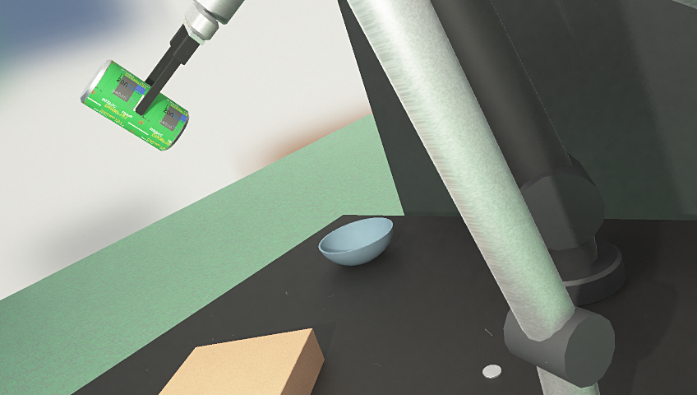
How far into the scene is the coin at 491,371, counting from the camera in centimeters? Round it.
56 cm

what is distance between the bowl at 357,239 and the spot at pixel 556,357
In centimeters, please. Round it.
64 cm

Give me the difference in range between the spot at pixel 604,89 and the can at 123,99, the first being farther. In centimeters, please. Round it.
25 cm

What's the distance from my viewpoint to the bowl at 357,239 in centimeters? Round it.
100 cm

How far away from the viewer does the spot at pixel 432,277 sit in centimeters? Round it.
80 cm

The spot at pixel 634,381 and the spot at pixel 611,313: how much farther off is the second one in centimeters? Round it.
10 cm

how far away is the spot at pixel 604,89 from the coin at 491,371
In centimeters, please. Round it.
59 cm

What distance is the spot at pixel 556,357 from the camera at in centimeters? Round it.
37 cm

